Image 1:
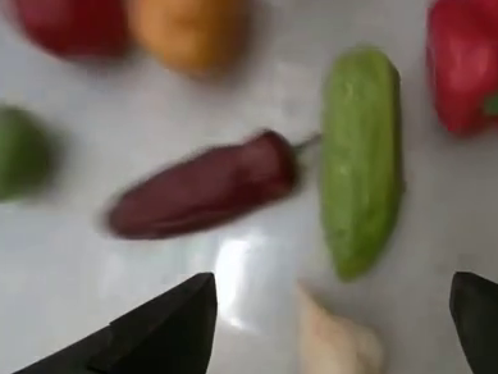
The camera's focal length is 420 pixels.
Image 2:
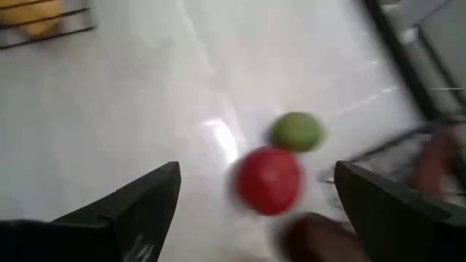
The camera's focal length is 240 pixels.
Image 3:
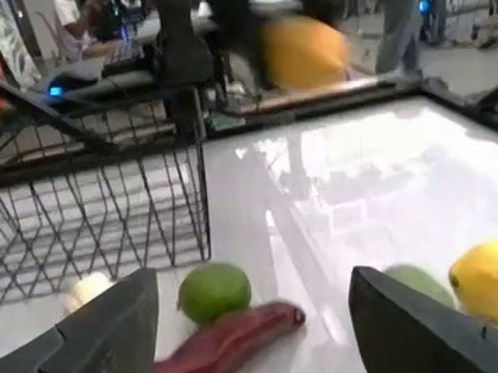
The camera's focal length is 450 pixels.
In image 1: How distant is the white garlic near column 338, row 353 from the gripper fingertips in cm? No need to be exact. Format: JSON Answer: {"value_cm": 11}
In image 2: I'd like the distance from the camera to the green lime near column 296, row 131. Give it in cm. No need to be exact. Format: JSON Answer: {"value_cm": 24}
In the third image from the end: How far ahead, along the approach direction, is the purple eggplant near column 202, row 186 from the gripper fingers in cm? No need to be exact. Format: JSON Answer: {"value_cm": 12}
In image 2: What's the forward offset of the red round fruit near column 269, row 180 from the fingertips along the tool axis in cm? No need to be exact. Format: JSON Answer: {"value_cm": 8}
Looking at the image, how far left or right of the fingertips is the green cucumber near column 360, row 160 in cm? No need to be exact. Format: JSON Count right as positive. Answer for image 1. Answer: {"right_cm": 2}
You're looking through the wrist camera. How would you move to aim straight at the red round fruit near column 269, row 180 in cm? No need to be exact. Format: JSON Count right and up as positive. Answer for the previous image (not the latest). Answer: {"right_cm": 2, "up_cm": -6}
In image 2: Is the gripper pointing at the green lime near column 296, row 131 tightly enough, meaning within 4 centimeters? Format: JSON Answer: {"value": false}
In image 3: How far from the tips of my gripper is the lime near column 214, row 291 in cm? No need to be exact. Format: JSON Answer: {"value_cm": 22}
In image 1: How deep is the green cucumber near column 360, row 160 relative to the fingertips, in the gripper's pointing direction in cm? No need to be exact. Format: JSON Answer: {"value_cm": 11}
